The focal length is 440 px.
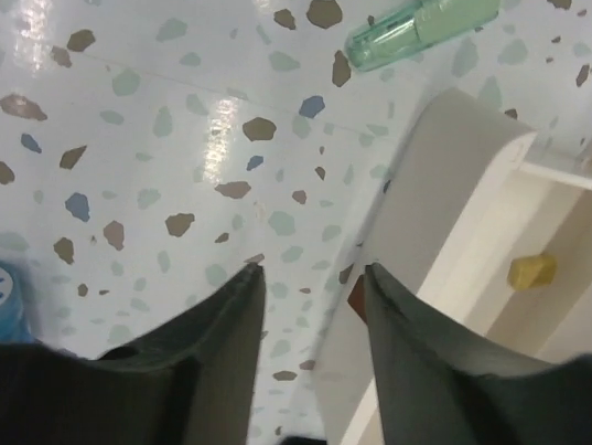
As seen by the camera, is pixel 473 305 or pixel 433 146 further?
pixel 473 305

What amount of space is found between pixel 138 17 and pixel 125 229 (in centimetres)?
12.1

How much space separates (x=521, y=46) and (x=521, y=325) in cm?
21.4

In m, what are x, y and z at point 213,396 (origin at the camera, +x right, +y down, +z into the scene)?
(-0.014, 0.031, 0.077)

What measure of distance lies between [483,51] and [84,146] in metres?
0.233

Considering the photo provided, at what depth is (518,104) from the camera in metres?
0.271

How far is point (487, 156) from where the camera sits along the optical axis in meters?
0.202

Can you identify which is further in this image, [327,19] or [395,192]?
[395,192]

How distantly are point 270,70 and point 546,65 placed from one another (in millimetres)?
173

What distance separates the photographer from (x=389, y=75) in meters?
0.247

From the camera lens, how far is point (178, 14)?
0.212m

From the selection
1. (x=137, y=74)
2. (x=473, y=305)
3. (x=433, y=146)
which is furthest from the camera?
(x=473, y=305)

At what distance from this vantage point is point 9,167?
23.6 cm

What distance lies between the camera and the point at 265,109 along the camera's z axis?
9.62 inches

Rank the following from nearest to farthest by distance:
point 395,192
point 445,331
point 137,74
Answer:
point 445,331 → point 137,74 → point 395,192

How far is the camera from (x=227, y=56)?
0.226 m

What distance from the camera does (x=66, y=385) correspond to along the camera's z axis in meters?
0.040

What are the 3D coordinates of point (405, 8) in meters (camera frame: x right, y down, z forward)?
(0.059, -0.115, 0.229)

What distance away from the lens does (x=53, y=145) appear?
23.4 centimetres

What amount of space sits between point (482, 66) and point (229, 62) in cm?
15.0

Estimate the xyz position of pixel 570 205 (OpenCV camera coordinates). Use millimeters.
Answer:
(204, -12, 309)

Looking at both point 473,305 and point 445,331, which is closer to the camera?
point 445,331

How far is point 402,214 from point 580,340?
13.4cm
